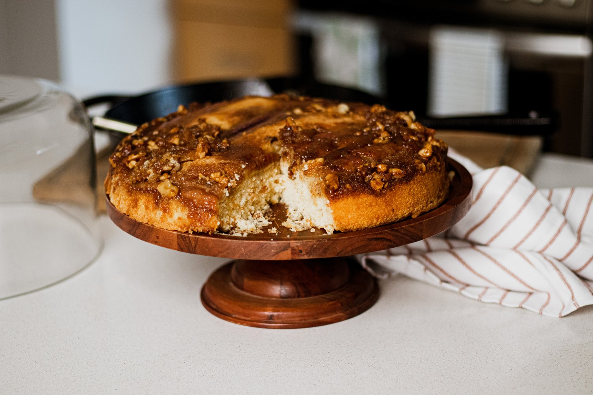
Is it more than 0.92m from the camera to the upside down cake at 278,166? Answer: No.
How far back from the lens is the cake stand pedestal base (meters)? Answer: 0.697m.
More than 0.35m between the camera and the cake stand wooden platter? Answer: Yes.
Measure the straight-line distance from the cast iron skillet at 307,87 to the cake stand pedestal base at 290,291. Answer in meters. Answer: 0.394m.
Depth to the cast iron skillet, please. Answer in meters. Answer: 1.042m.
